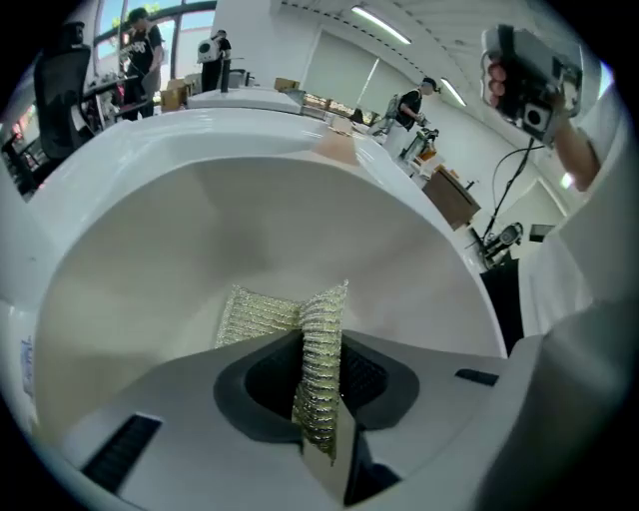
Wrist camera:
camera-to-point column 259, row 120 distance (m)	0.170
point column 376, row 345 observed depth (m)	0.066
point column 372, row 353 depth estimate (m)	0.060
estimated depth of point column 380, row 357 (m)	0.056
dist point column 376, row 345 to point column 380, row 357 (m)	0.010
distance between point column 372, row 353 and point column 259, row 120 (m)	0.292
